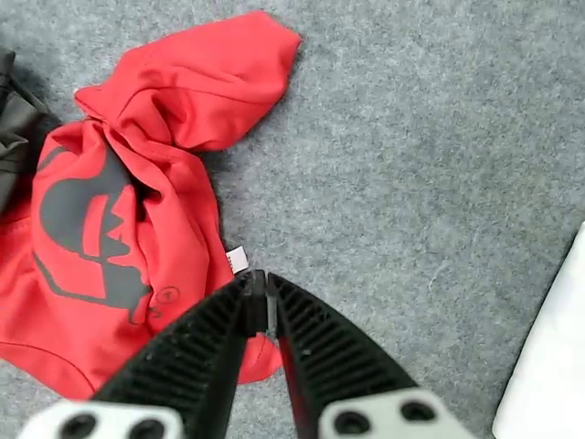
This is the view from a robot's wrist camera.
Please compute the straight-line distance between the spot at (161, 288) and the crumpled red shirt @ (138, 184). Report lengths in cm. Round it.
Answer:
5 cm
Please compute the straight-line distance between the spot at (132, 289) and the spot at (504, 403). Report lengths in cm. Round it.
Answer:
23 cm
Please compute the straight-line distance between the spot at (217, 350) and the spot at (547, 80). Report lengths in cm. Round it.
Answer:
25 cm
